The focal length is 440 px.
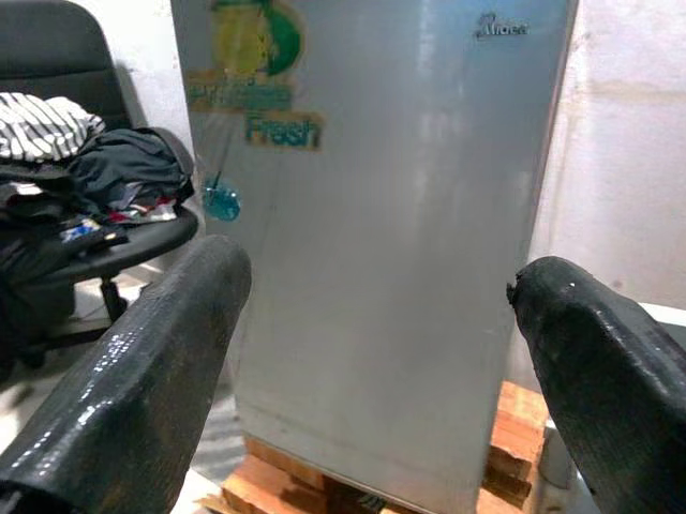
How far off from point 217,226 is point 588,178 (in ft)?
2.080

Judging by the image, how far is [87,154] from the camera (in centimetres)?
111.7

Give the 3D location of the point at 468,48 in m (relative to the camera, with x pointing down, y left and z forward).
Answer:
(-0.177, -0.109, 0.376)

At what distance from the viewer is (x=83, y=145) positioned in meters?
1.133

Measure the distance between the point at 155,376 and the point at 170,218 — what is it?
1.199m

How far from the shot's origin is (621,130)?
71.6 cm

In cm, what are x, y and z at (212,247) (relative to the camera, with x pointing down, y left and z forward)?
(-0.1, 2.6, 8.7)

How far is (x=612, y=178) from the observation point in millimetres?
745

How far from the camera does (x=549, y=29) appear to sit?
34.2 centimetres

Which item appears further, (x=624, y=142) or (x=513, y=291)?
(x=624, y=142)

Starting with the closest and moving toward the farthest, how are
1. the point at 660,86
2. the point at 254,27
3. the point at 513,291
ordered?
the point at 513,291
the point at 254,27
the point at 660,86

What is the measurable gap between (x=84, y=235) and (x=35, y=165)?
0.747 feet

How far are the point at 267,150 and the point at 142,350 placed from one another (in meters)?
0.496

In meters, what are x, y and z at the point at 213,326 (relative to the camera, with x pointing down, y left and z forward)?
(0.014, 0.024, 0.080)

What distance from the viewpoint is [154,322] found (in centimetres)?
6.6

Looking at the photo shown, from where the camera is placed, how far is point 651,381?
2.45 inches

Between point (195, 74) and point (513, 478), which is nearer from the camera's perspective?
point (195, 74)

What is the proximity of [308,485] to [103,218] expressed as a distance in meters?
0.804

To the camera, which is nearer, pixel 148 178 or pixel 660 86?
pixel 660 86

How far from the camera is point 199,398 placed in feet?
0.237

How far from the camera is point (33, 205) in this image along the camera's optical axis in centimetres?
97.8

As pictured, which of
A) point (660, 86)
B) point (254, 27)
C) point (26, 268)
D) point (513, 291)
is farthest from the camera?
point (26, 268)

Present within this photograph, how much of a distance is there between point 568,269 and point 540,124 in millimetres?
322
